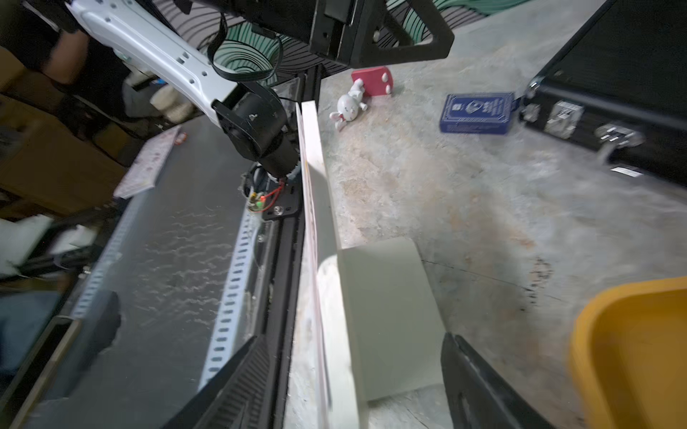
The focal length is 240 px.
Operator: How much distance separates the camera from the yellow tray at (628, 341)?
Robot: 7.8 inches
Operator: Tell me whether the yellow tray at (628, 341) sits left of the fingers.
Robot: No
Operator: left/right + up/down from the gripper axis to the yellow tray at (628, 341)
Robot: Right: 9.0 inches, then down: 3.6 inches
